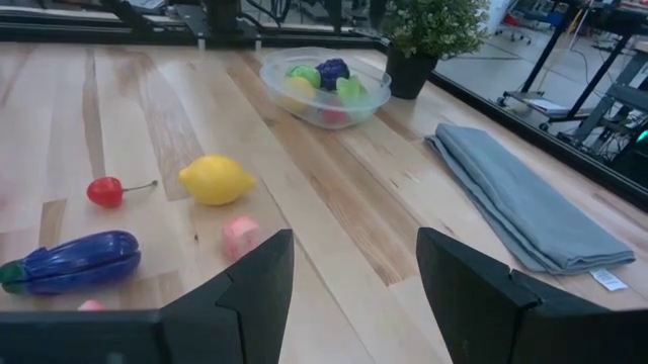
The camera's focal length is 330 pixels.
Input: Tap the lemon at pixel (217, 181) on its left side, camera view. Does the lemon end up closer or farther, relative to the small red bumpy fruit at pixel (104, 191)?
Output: farther
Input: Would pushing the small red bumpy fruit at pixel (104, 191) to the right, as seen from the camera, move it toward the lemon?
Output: yes
